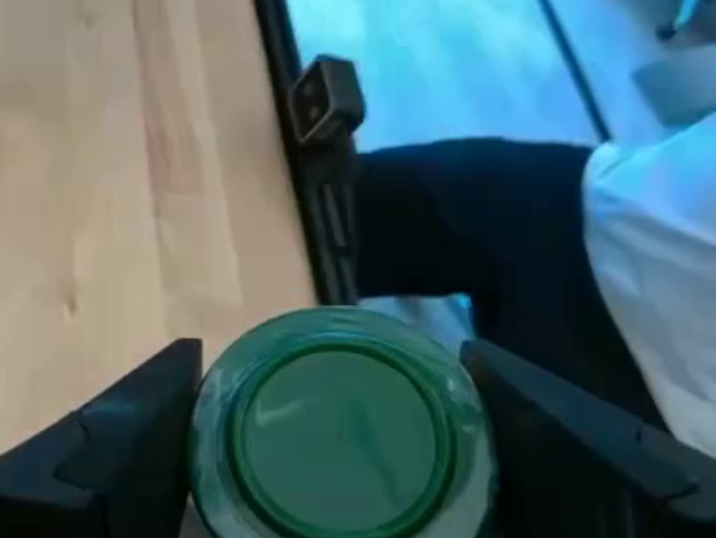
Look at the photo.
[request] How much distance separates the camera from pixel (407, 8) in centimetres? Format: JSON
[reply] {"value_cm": 190.8}
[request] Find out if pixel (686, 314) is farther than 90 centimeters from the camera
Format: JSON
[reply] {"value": false}
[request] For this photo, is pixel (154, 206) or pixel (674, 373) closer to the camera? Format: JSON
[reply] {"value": "pixel (154, 206)"}
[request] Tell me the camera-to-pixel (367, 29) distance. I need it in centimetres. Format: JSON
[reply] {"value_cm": 177.5}
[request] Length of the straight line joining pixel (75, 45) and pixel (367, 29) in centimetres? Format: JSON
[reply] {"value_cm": 152.2}
